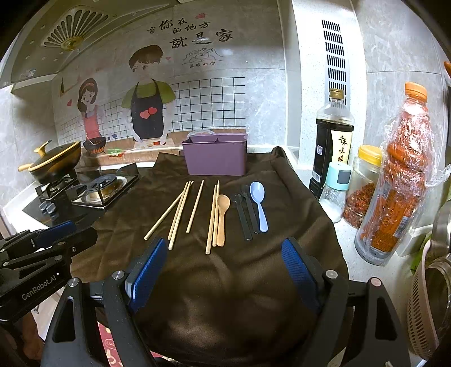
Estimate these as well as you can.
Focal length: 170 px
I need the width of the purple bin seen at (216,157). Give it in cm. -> 19.0 centimeters
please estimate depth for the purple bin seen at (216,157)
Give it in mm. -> 482 millimeters
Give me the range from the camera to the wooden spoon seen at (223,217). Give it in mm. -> 334 millimeters
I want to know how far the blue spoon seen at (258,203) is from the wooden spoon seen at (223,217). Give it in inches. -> 3.5 inches
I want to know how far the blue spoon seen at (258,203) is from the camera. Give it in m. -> 0.370 meters
